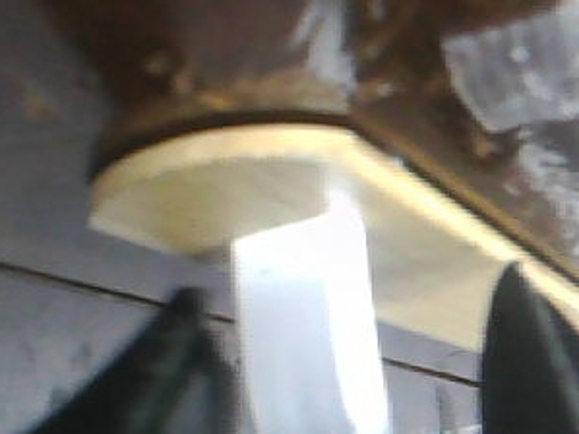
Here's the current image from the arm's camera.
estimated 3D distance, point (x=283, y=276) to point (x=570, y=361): 31 millimeters.
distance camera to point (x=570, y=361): 98 millimeters.
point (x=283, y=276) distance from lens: 103 millimeters.
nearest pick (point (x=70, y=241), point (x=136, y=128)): Point (x=136, y=128).
